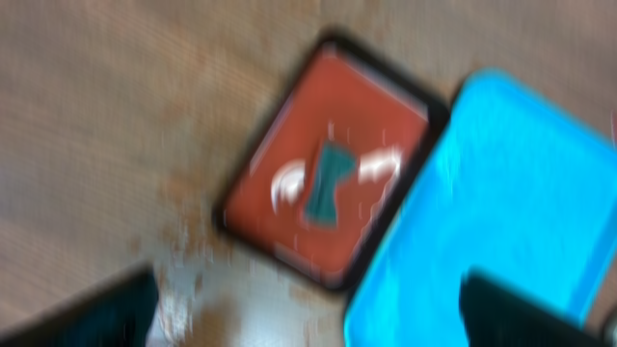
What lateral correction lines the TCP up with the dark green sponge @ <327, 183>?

Right by 0.021 m

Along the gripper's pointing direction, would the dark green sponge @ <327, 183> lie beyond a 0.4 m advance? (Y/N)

N

